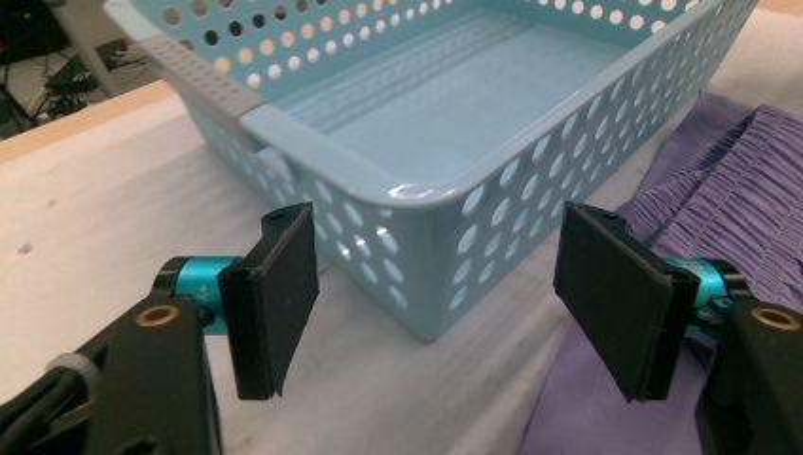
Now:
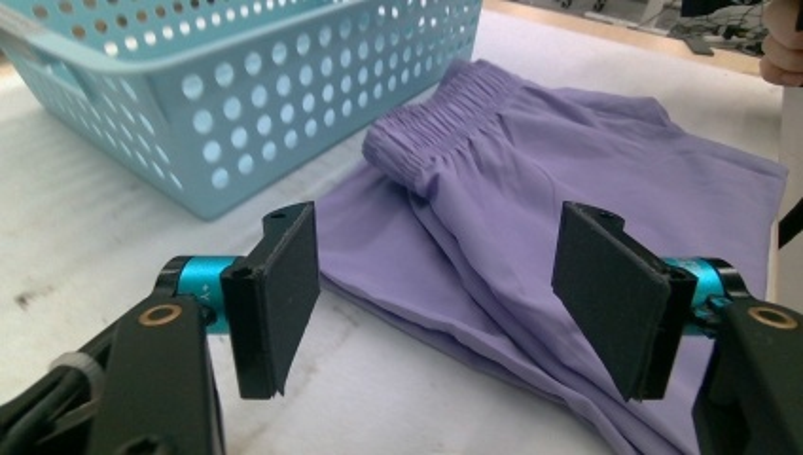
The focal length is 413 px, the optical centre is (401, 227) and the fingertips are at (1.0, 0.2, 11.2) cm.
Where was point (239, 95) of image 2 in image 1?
[512, 195]
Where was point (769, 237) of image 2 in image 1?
out of view
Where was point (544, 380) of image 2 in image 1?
out of view
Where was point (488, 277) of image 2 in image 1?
out of view
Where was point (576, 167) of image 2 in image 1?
out of view
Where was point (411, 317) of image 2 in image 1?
out of view
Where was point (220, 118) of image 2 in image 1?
[484, 229]
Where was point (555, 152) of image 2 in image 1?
out of view
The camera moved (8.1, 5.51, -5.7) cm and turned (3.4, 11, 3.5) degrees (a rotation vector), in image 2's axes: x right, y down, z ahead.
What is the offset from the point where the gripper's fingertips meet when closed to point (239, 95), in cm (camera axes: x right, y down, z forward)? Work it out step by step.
Match in image 1: (512, 195)
Lens distortion: small
Without the rotation = (512, 195) rotated by (-3.4, -11, -3.5) degrees = (429, 216)
Shift in x = 429 - 239 = 190 px
Pixels from centre = 429 - 401 = 28 px
Depth = (focal length × move right - pixels from centre × move ahead) / shift = (413 × 8.1 - 28 × (-5.7)) / 190 = (3345.3 - (-159.6)) / 190 = 3504.9 / 190 = 18.4 cm
Right of the camera = (x - centre x) × depth / focal length = (239 - 401) × 18.4 / 413 = -7.2 cm
Down from the camera = (y - centre y) × depth / focal length = (95 - 227) × 18.4 / 413 = -5.9 cm
From the fingertips = (right, down, depth) - fingertips = (-7.2, -5.9, 18.4) - (1.0, 0.2, 11.2) = (-8.2, -6.1, 7.2) cm
Would closing now pinch that exact spot? no
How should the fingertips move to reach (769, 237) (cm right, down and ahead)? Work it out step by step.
Match in image 1: out of view, so can't triangulate
Estimated depth ≈ 19.9 cm
Right of the camera ≈ 18.0 cm
Down from the camera ≈ 0.5 cm
From the fingertips = (right, down, depth) - fingertips = (18.0, 0.5, 19.9) - (1.0, 0.2, 11.2) = (17.0, 0.3, 8.7) cm
Would closing now pinch that exact spot? no
